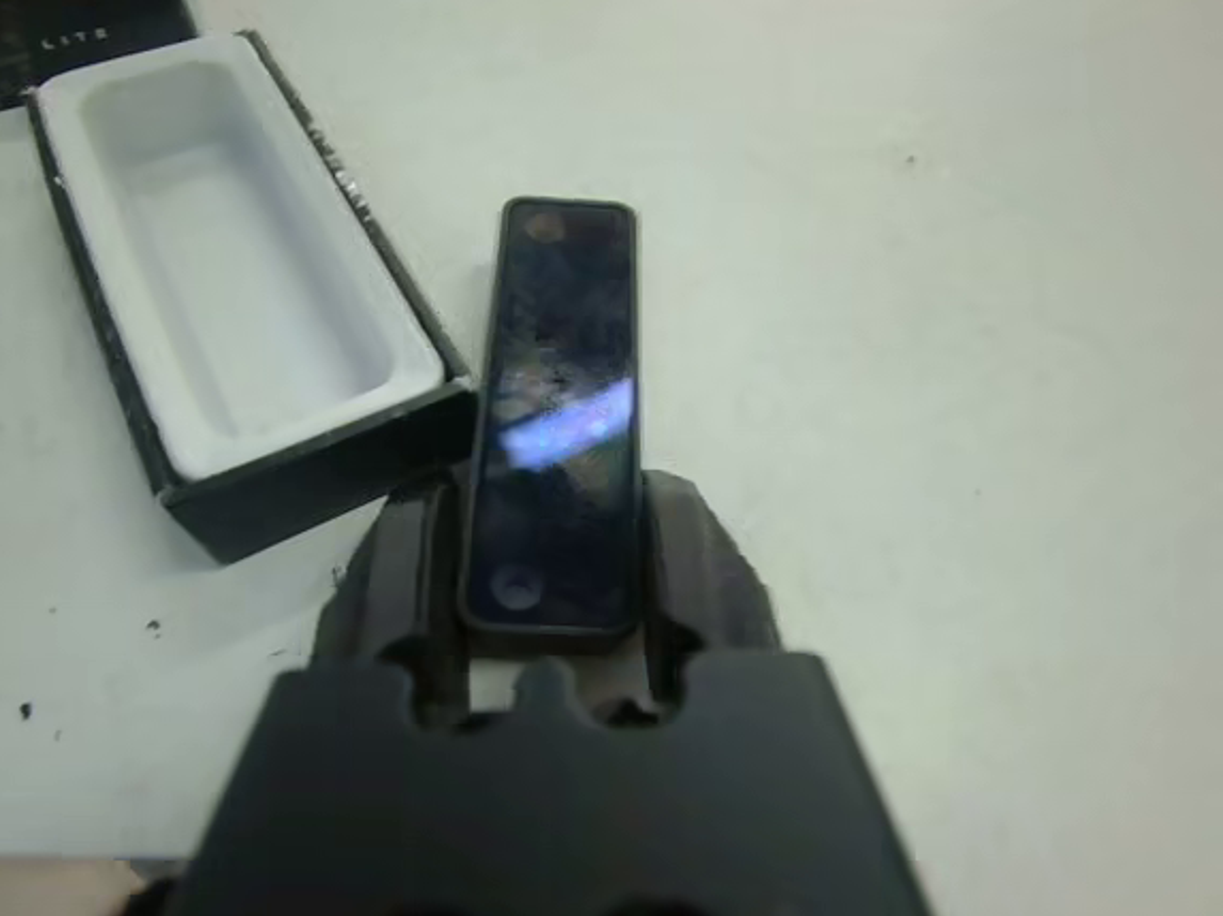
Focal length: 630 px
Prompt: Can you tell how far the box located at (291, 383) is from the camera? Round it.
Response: ~12 cm.

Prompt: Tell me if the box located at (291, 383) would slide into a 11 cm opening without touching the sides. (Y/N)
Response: Y.

